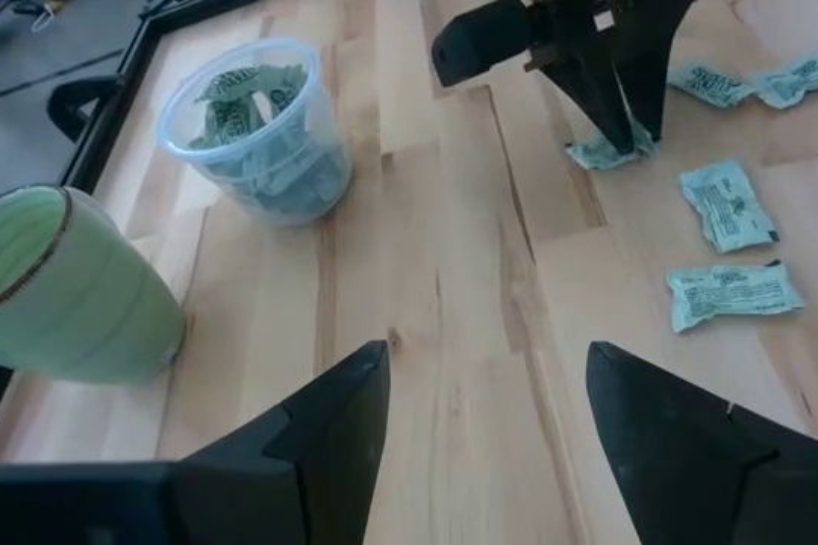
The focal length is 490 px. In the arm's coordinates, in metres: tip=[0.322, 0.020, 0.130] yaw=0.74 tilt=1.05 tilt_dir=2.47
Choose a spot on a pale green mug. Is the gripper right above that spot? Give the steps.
Pale green mug: pixel (47, 303)
Going straight down, the gripper lands at: (552, 505)
Gap right in the picture: about -0.207 m
Gap up in the picture: about 0.076 m
Picture right, in the arm's axes = (cos(yaw), sin(yaw)) = (cos(0.74), sin(0.74)) = (0.738, 0.674)
Picture up, in the arm's axes = (-sin(yaw), cos(yaw)) = (-0.674, 0.738)
Move = gap right * picture right + gap up * picture up = -0.207 * (0.738, 0.674) + 0.076 * (-0.674, 0.738) = (-0.204, -0.083) m
New position = tip + move = (0.322, 0.020) + (-0.204, -0.083) = (0.118, -0.063) m
Length of the move = sqrt((-0.204)^2 + (-0.083)^2) = 0.220 m
Lined up (within 0.02 m)? 0.220 >= 0.02, so no
